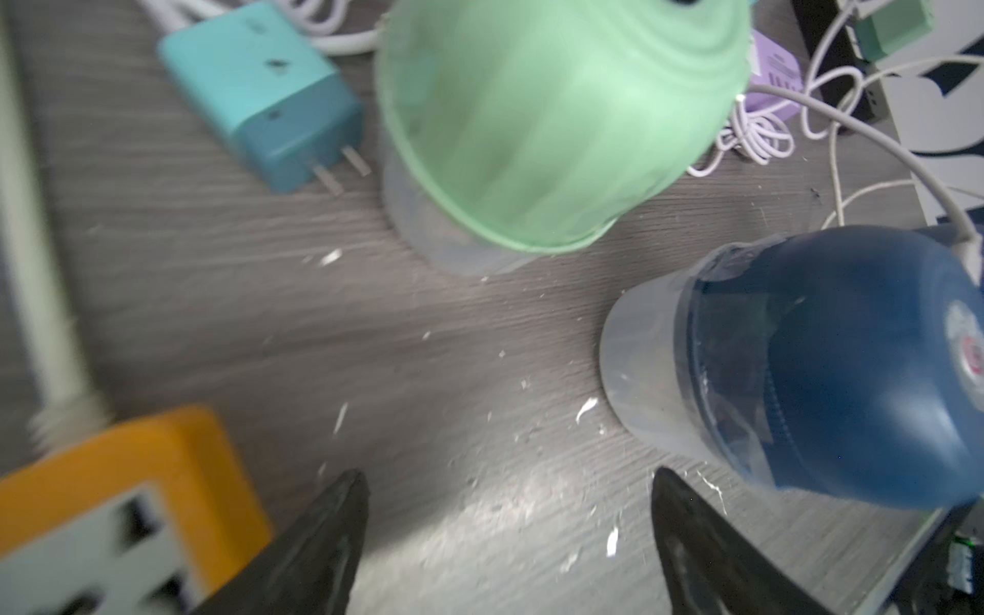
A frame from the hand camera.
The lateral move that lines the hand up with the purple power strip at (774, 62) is 211 millimetres right.
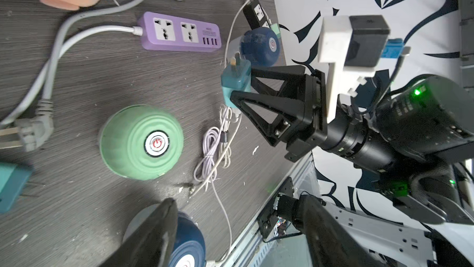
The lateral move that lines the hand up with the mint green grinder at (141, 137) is 103 millimetres left.
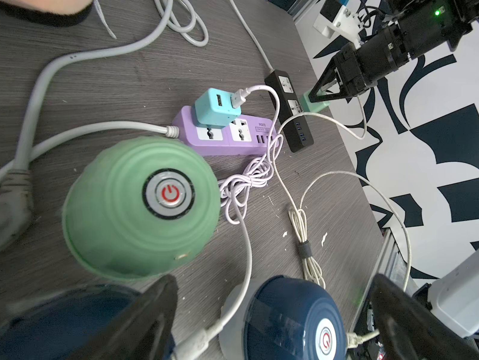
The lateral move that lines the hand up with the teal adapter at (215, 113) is 59 millimetres left.
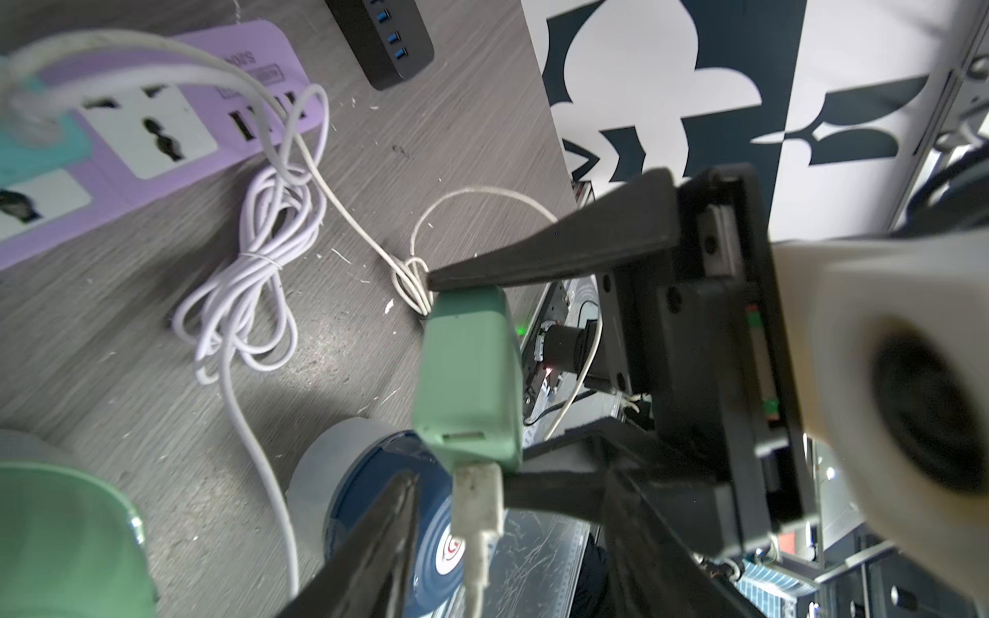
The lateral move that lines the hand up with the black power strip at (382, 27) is 81 millimetres left.
